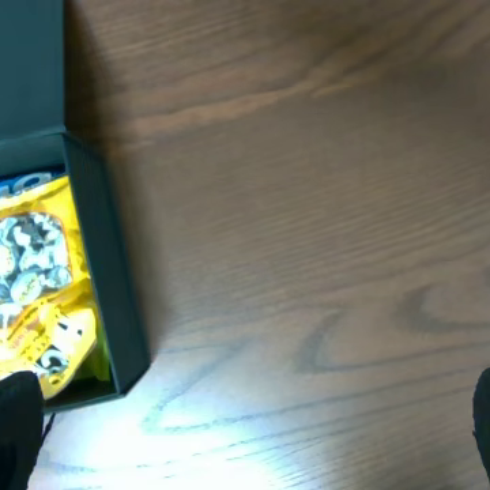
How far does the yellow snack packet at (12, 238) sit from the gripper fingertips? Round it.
The distance separating the yellow snack packet at (12, 238) from the fingertips is 27 centimeters.
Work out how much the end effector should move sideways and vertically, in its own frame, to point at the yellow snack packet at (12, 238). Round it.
The sideways and vertical offset from the gripper's axis to the yellow snack packet at (12, 238) is 17 centimeters to the left and 5 centimeters down.
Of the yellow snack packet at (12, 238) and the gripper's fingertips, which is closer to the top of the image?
The yellow snack packet at (12, 238) is closer to the top edge than the gripper's fingertips.
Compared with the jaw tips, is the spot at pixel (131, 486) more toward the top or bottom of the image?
The spot at pixel (131, 486) is nearer the bottom of the image than the jaw tips.
